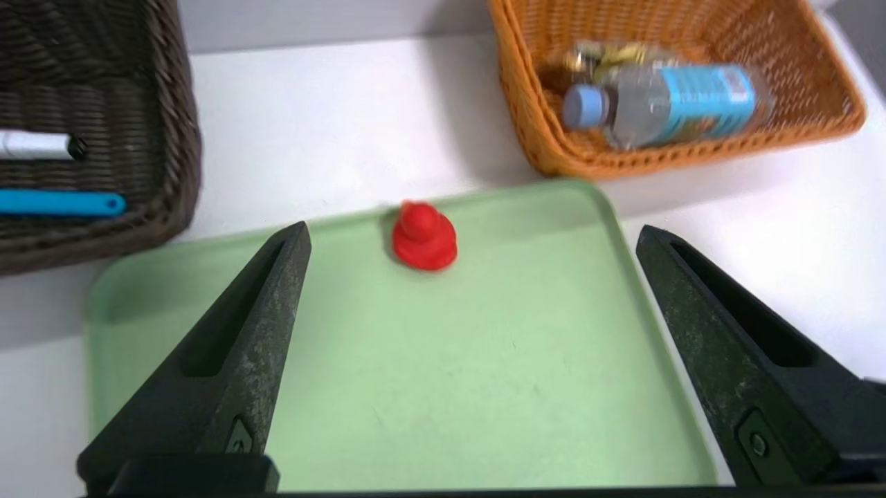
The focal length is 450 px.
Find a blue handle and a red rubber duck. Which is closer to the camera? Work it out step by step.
Blue handle: pixel (38, 203), depth ≈ 27.0 cm
Red rubber duck: pixel (426, 250), depth ≈ 31.7 cm
Comparison: 27.0 < 31.7
Closer to the camera: blue handle
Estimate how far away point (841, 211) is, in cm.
42.8
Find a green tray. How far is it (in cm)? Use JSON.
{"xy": [481, 375], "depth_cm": 31.4}
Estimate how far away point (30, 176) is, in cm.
28.8
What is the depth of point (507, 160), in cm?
37.8
